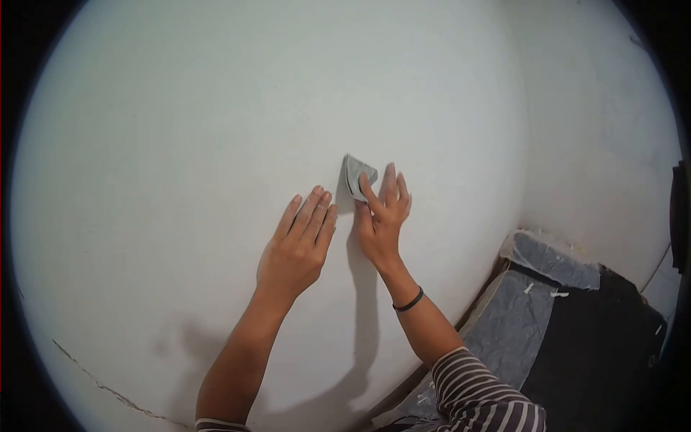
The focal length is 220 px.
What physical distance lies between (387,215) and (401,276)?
0.344 ft

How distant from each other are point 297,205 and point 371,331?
1.305ft

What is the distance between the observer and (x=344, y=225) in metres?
0.357

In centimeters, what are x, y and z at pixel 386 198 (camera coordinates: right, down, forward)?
(6.2, -3.0, 36.7)

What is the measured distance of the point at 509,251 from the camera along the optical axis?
1.044 metres

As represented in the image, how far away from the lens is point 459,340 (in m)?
0.318

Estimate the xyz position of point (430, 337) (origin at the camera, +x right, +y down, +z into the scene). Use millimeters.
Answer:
(137, 206, 320)

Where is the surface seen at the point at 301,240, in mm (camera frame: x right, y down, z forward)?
(-61, 30, 275)

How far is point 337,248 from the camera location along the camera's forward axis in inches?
14.43

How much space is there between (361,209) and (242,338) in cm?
25.5

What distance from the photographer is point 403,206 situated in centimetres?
37.5

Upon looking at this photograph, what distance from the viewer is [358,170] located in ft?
1.121

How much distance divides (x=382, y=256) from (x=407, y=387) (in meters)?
1.301

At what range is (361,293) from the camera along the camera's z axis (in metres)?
0.436

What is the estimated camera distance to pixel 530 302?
0.779 metres

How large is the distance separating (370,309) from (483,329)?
76.7 centimetres

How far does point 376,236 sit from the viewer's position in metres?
0.340
